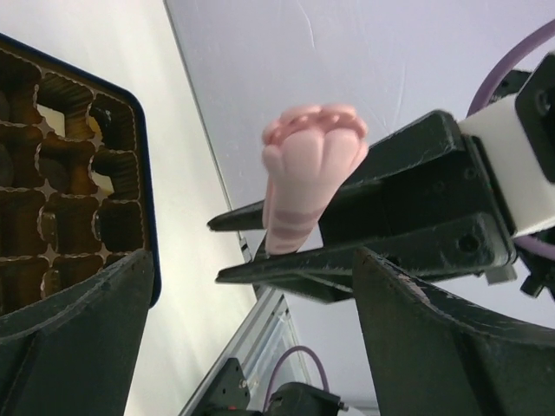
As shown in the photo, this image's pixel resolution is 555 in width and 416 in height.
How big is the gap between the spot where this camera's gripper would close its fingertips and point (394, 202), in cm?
8.7

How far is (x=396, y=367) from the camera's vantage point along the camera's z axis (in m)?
0.10

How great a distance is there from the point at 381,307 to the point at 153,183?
345 millimetres

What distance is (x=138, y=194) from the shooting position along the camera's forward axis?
0.31 meters

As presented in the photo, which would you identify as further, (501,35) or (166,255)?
(501,35)

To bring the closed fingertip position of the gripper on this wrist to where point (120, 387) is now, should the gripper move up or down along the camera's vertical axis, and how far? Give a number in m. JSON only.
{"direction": "down", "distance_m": 0.034}

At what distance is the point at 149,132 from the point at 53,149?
0.16 metres

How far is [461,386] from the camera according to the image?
7.1 centimetres

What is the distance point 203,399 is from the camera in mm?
409

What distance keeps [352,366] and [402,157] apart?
0.61 m

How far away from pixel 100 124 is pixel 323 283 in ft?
0.80

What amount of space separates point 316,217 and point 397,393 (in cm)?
6.2

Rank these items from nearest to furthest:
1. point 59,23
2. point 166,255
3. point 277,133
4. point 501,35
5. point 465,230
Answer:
point 277,133, point 465,230, point 59,23, point 166,255, point 501,35

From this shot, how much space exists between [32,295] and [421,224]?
23.5 centimetres

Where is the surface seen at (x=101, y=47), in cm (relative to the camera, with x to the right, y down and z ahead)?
(-18.0, -16.4, 37.0)

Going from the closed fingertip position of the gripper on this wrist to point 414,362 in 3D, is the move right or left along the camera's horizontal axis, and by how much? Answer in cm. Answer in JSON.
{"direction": "right", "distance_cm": 4.3}

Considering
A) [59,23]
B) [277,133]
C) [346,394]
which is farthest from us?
[346,394]

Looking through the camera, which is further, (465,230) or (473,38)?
(473,38)

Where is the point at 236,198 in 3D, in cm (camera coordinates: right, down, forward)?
(-7.2, -1.7, 64.2)

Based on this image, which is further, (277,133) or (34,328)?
(277,133)

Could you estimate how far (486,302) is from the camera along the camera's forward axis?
22.06 inches

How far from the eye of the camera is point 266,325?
1.959ft

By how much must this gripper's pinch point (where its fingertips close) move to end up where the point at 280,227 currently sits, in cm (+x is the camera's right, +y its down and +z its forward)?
(1.1, -1.2, -0.5)

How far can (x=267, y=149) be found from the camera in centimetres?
10.7

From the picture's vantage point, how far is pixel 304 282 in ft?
0.68

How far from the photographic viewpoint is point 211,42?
57.4 centimetres

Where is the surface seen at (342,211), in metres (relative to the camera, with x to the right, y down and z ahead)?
(0.036, 0.002, 0.212)
